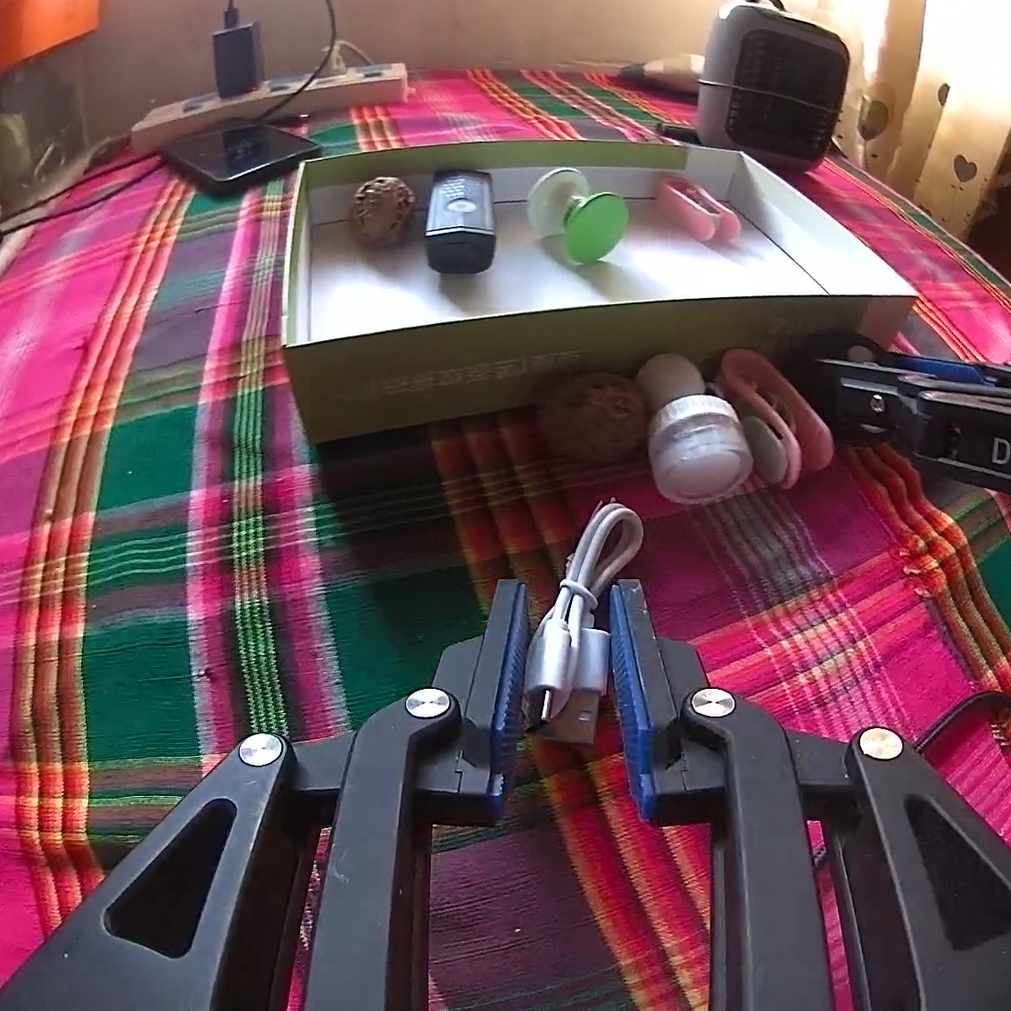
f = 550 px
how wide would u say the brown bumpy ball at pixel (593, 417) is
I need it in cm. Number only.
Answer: 2.9
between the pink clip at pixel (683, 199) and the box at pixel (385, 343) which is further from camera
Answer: pink clip
